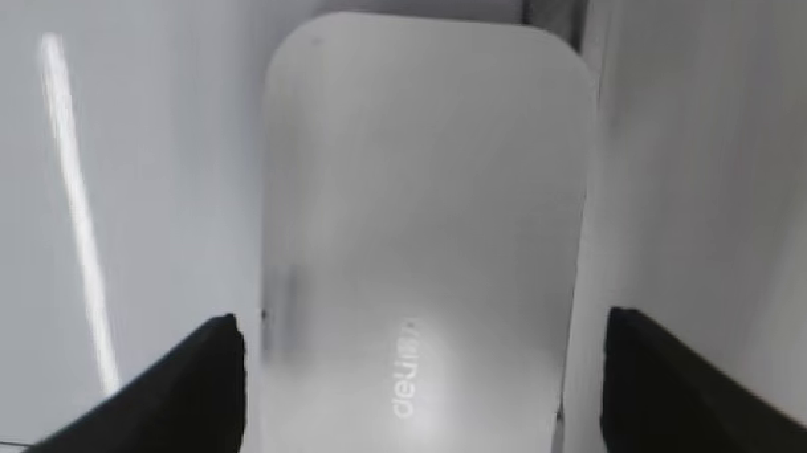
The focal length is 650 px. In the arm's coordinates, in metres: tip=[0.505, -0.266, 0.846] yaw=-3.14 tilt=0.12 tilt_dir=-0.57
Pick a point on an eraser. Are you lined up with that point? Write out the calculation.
Eraser: pixel (424, 285)
Spot straight below the gripper: (427, 312)
Offset right in the image ≈ -0.001 m
Offset up in the image ≈ 0.006 m
Image right, in the arm's axes = (cos(yaw), sin(yaw)) = (cos(-3.14), sin(-3.14)) = (-1.000, -0.002)
Image up, in the arm's axes = (-sin(yaw), cos(yaw)) = (0.002, -1.000)
Move = offset right × image right + offset up × image up = -0.001 × (-1.000, -0.002) + 0.006 × (0.002, -1.000) = (0.001, -0.006) m
New position = tip + move = (0.505, -0.266) + (0.001, -0.006) = (0.506, -0.272) m
Length of the move = √(0.001² + (-0.006)²) = 0.006 m
Lined up (within 0.02 m)? 0.006 < 0.02, so yes
